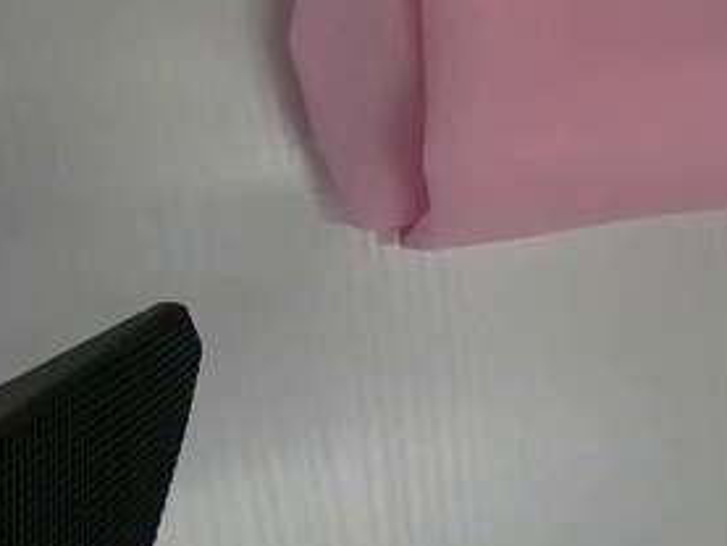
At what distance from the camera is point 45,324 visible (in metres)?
0.242

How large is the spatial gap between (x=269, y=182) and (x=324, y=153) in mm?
15

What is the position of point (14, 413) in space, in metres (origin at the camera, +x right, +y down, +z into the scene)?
(-0.033, 0.013, 0.106)

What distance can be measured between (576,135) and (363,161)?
0.050 metres

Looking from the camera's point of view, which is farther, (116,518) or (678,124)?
(678,124)

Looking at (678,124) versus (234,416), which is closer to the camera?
(678,124)

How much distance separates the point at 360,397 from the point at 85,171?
0.085 m

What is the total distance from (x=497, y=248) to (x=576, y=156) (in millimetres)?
45

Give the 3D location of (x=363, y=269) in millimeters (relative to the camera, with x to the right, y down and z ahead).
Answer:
(1, -1, 259)

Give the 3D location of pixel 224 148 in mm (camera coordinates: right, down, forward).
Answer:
(-32, -29, 245)

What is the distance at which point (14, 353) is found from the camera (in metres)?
0.242

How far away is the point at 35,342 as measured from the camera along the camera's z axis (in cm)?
24.2

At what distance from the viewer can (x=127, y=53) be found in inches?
9.32

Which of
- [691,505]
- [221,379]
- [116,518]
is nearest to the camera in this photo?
[116,518]

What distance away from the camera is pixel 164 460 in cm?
14.2

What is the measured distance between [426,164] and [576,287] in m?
0.068

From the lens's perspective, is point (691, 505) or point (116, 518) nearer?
point (116, 518)

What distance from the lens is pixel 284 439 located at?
0.260 metres

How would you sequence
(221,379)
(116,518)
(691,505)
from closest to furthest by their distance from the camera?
(116,518) < (221,379) < (691,505)

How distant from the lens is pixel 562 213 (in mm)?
244

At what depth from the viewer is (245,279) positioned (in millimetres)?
251

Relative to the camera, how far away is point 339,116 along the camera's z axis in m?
0.241

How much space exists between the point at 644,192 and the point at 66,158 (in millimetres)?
132
